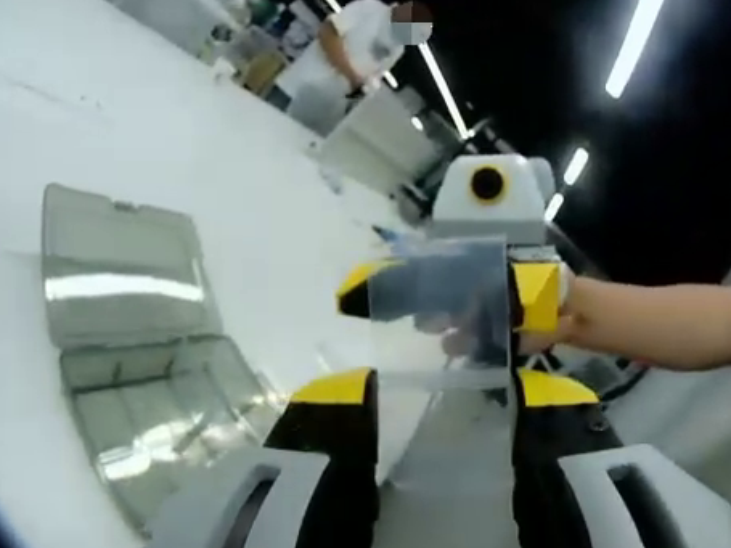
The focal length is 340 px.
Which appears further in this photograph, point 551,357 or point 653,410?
point 551,357

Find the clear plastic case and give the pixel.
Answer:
(134, 335)

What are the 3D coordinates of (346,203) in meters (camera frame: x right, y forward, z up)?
(-0.067, 1.112, 0.230)

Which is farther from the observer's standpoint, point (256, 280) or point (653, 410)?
point (653, 410)

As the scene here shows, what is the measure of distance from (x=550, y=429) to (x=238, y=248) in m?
0.47

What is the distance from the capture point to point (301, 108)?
1410mm

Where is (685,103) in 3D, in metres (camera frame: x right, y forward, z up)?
(2.422, 1.497, 1.262)

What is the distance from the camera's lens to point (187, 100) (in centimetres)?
64.4

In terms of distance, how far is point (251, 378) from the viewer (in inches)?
10.60

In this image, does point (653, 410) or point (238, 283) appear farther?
point (653, 410)

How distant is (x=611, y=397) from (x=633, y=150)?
245.4 cm

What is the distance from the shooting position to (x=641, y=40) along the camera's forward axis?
3.688ft

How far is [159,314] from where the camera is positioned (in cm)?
24.3

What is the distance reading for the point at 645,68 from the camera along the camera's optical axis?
1649 millimetres

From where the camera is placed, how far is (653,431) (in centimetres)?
145.4

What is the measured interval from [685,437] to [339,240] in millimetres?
2159

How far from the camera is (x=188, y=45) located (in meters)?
0.84

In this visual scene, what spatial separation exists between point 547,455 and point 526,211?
0.580 ft
